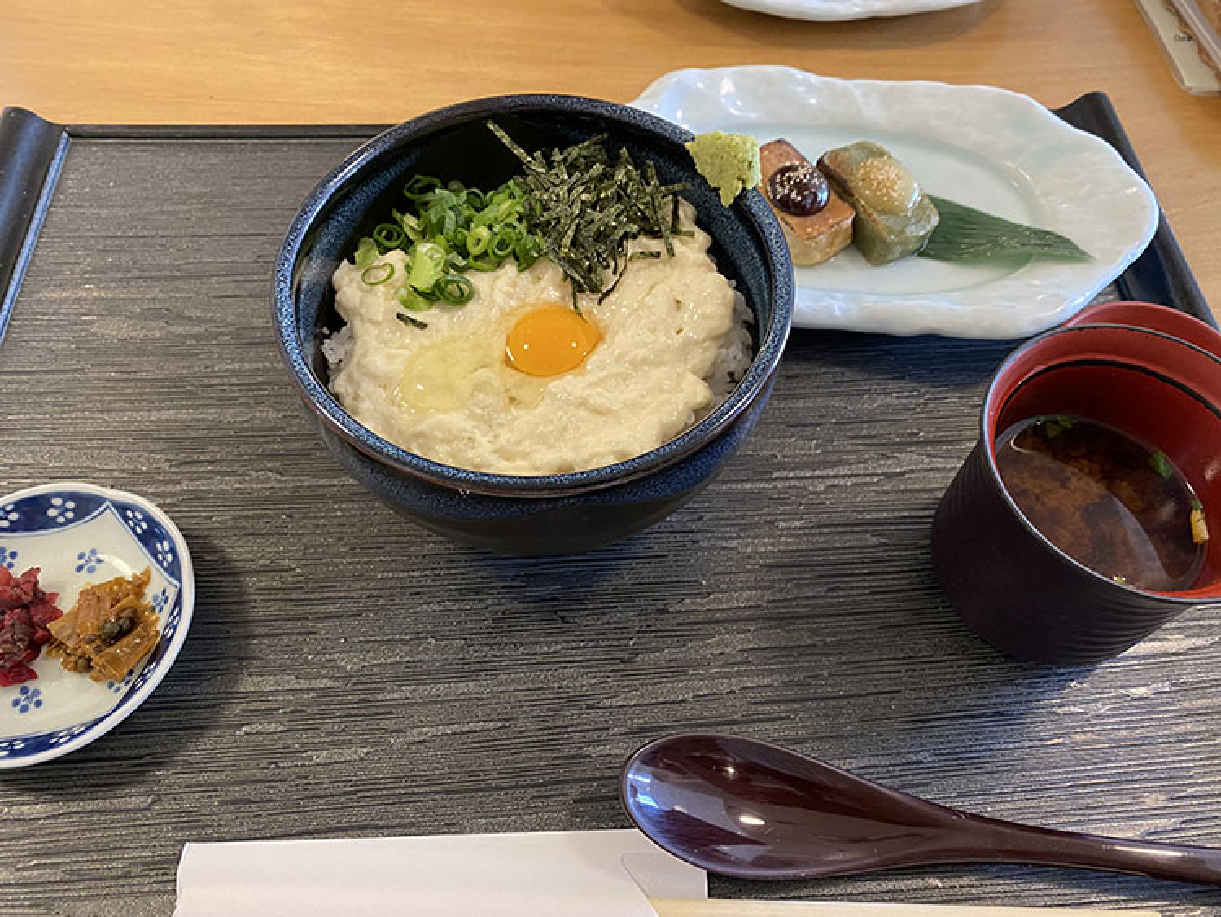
- farthest of the white leaf-shaped plate near (x=945, y=165) and the miso soup near (x=1104, y=500): the white leaf-shaped plate
- farthest of the point at (x=56, y=33) and the black bowl rim near (x=487, y=479): the point at (x=56, y=33)
- real distance the miso soup near (x=1104, y=500) to the black bowl rim near (x=487, y=479): 18.3 cm
- the point at (x=891, y=751) depth (from camera): 32.8 cm
- the white leaf-shaped plate near (x=945, y=165) to the point at (x=638, y=772) straight line: 31.3 cm
- d(the point at (x=523, y=735), the point at (x=891, y=751)): 10.5 cm
- depth of the point at (x=523, y=735): 33.0 cm
- the point at (x=638, y=772) camera depth: 31.1 cm
